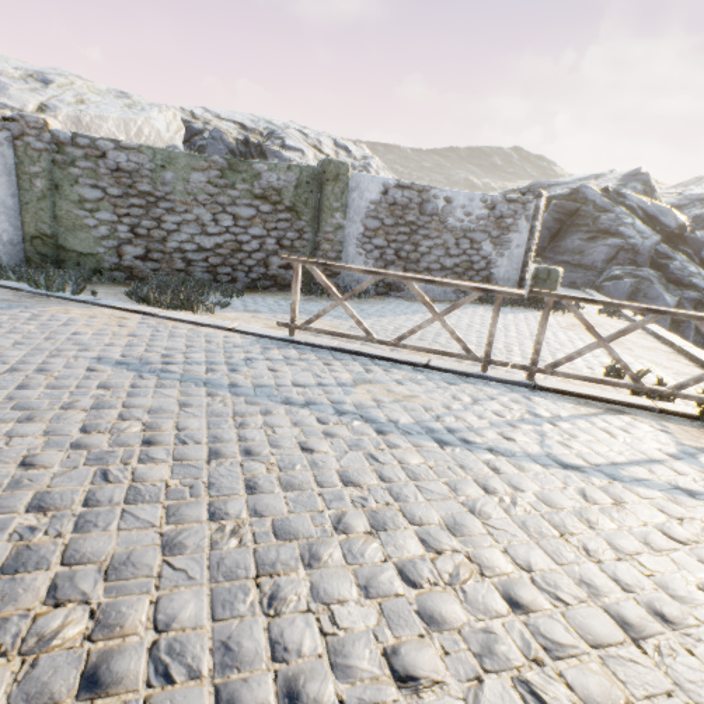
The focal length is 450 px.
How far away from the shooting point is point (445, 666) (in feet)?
6.50

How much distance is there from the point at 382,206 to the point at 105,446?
9.63 m

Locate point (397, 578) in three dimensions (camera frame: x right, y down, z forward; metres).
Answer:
(0.25, 1.25, 2.46)

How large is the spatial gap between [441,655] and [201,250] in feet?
33.1

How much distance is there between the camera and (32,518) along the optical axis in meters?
2.58

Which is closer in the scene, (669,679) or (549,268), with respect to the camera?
(669,679)

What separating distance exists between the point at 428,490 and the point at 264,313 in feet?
19.6

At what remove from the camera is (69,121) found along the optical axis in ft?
34.9

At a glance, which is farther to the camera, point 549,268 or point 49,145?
point 549,268

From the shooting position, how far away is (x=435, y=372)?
20.3 feet

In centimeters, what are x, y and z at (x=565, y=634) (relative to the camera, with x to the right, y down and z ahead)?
(106, 141, 222)

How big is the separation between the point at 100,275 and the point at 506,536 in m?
10.0

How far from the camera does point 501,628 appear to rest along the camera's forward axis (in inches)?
87.1

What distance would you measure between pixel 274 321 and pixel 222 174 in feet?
14.5

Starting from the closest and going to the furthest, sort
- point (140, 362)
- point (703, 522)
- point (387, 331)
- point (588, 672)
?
point (588, 672), point (703, 522), point (140, 362), point (387, 331)

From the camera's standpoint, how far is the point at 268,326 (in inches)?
302

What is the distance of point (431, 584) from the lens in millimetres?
2443

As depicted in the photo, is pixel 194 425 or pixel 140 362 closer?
pixel 194 425

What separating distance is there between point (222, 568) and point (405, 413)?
8.83 feet

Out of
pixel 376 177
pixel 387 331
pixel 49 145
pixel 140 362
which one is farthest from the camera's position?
pixel 376 177

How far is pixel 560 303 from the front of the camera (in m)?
13.4

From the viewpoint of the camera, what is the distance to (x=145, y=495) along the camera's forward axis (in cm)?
290

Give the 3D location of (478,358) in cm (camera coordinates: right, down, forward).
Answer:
(173, 9, 617)
